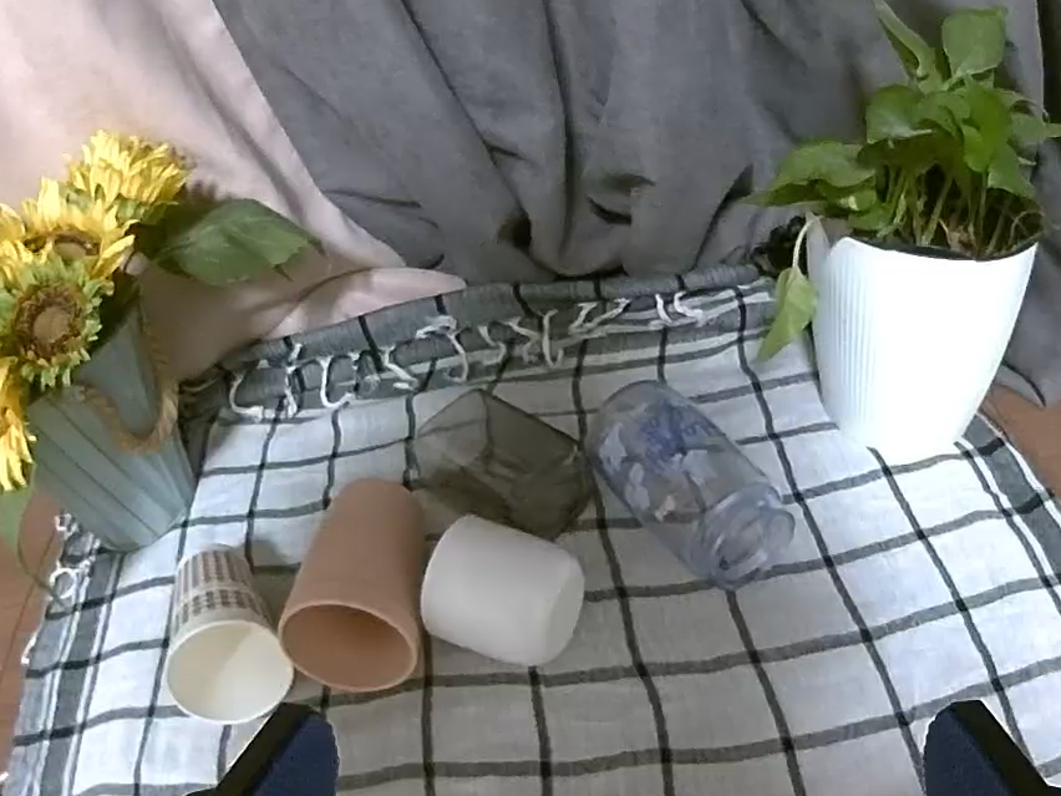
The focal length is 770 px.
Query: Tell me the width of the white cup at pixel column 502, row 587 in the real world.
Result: 8.1 cm.
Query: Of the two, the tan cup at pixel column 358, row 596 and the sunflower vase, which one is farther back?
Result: The sunflower vase.
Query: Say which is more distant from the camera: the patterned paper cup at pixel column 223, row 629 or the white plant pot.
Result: The white plant pot.
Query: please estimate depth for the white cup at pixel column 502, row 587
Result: 37.0 cm.
